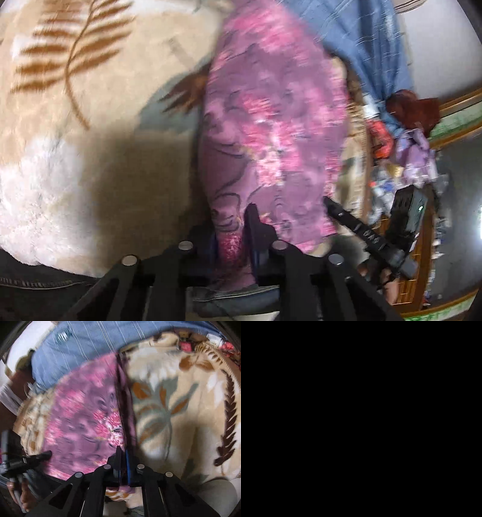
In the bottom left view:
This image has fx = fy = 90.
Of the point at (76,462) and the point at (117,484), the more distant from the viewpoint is the point at (76,462).
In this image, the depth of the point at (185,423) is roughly 11.2 cm.
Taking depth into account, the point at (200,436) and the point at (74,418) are 22.2 cm apart.
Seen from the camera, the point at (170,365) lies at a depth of 16.7 cm.
